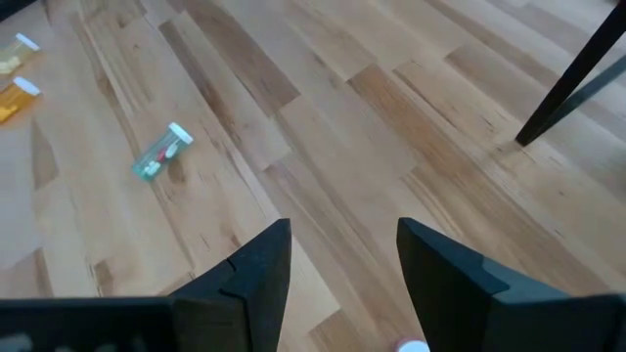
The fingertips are one hundred sixty-one millimetres off the table.
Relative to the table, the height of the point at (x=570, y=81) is eighty-four millimetres.
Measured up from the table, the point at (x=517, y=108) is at zero millimetres.
